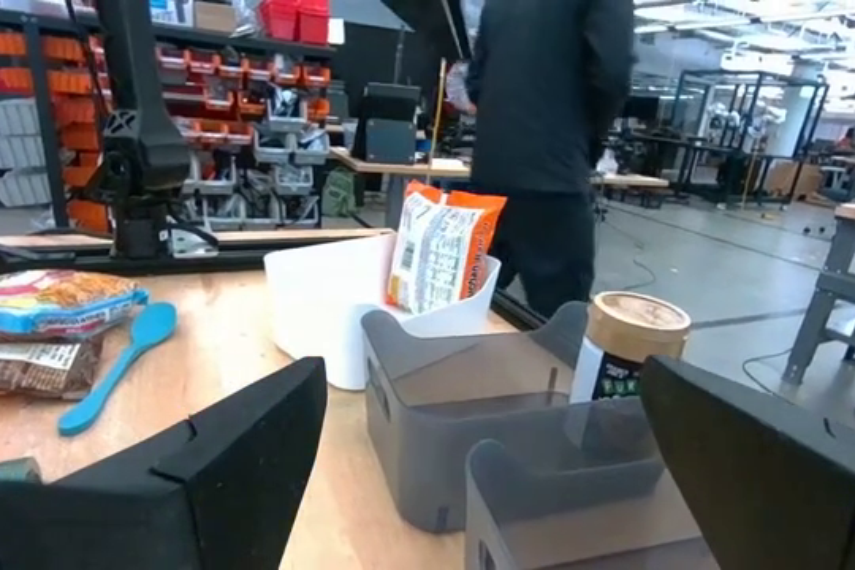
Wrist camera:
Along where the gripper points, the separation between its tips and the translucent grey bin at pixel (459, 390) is 261 mm.
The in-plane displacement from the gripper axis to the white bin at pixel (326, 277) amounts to 116 mm to the left and 112 mm down.
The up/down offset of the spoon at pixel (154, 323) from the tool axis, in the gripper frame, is 134 mm down.
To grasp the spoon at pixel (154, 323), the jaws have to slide left.
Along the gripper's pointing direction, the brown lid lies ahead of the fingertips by 171 mm.
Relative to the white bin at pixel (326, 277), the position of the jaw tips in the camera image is lower.
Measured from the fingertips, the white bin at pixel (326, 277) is 414 mm away.
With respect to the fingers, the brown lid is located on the right.
